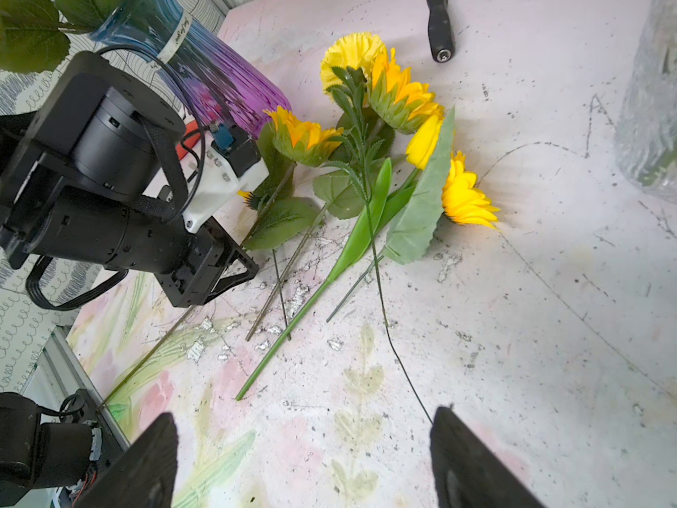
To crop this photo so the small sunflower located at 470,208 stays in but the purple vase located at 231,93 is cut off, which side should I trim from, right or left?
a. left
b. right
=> a. left
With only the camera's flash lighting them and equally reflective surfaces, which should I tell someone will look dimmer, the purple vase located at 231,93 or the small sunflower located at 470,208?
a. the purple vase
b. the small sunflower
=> a. the purple vase
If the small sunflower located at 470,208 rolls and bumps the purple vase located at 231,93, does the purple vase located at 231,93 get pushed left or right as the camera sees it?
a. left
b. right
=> a. left
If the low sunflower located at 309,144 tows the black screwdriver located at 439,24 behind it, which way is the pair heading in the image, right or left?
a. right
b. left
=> b. left
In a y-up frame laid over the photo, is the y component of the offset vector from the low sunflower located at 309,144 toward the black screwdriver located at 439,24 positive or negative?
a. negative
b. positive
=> b. positive
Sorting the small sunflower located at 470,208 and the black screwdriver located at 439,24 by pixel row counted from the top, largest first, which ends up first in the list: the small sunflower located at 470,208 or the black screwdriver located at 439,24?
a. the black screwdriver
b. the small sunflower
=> b. the small sunflower
